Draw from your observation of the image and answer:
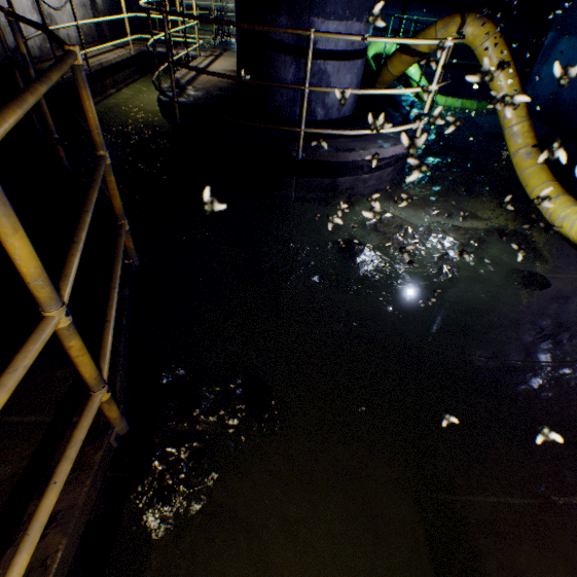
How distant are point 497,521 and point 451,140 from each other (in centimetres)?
818

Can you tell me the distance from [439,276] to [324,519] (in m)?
2.84

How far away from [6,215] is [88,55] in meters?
9.86

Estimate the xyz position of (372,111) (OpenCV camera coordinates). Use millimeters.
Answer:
(1562, -3271, 6077)

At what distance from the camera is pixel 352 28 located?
15.5 feet

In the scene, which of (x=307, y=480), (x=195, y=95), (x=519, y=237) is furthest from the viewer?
(x=195, y=95)

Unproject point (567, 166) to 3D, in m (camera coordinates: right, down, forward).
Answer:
(5.38, -2.37, 6.37)

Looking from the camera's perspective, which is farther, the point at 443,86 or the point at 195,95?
the point at 443,86

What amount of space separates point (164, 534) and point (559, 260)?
5107 mm

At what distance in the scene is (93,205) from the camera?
1532 millimetres

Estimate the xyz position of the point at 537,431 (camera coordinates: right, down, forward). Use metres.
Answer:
(1.85, 1.06, 2.45)

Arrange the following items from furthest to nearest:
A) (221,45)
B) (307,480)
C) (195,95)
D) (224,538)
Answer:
(221,45) > (195,95) > (307,480) > (224,538)

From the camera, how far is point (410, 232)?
13.9ft

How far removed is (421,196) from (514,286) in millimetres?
2039

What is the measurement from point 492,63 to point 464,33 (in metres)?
0.66

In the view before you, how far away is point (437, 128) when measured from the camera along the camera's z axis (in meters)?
8.03

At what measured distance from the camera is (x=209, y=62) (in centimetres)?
846

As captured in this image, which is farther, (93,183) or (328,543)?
(328,543)

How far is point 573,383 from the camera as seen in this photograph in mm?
2630

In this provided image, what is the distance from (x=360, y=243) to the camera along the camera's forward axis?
163 inches

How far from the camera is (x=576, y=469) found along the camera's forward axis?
7.22ft

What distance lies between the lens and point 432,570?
1.95 meters

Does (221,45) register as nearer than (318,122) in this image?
No
